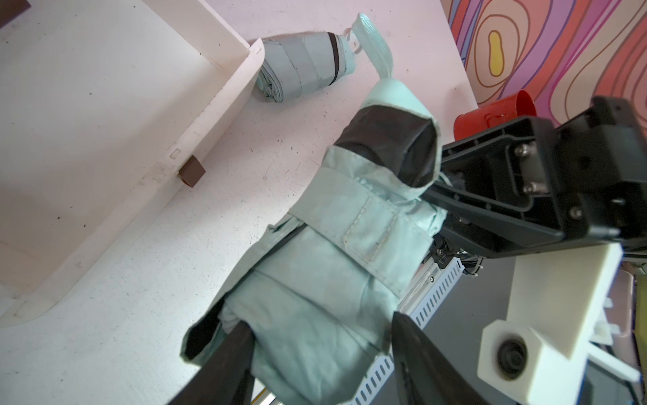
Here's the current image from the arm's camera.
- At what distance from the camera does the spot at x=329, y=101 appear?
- Depth: 0.348 m.
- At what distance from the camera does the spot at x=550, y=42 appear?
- Depth: 0.466 m.
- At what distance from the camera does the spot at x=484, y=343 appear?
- Depth: 0.137 m.
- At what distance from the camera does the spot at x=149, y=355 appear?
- Depth: 0.217 m.
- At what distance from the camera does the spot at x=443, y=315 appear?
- Depth: 0.423 m.
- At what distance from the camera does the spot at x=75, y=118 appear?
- Depth: 0.207 m.
